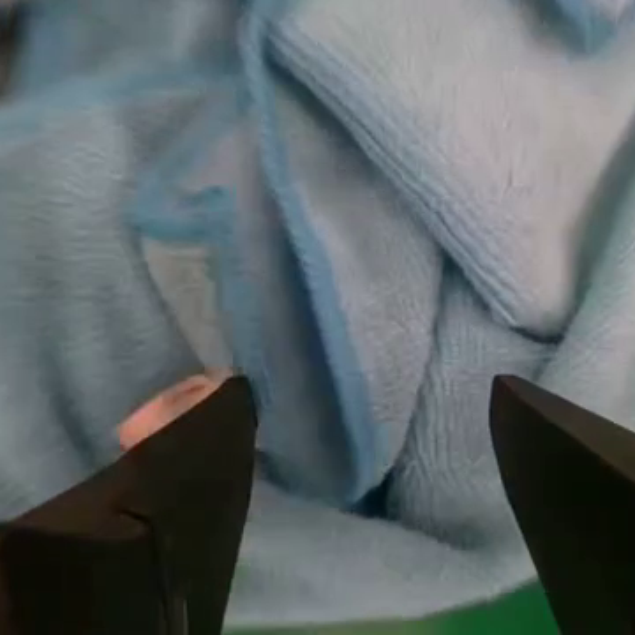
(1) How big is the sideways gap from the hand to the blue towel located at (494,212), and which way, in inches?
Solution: Right by 1 inch.
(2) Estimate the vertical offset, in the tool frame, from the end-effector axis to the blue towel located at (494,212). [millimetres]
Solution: Move the gripper 33 millimetres up.
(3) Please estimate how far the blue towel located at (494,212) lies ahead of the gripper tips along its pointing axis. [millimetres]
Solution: 33 millimetres.
